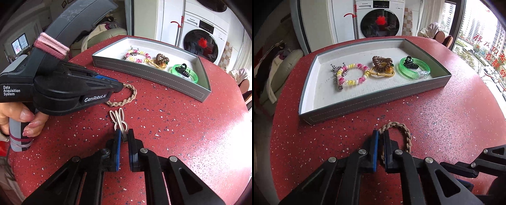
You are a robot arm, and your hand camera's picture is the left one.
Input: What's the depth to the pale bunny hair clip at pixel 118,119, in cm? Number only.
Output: 14.4
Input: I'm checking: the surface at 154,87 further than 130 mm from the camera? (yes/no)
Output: Yes.
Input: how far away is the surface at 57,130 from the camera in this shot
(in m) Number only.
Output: 0.138
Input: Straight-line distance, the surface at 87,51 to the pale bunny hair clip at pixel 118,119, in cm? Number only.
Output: 34.8
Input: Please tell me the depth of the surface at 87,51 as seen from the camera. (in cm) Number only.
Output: 33.5
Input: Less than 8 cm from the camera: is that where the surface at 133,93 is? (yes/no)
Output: No.
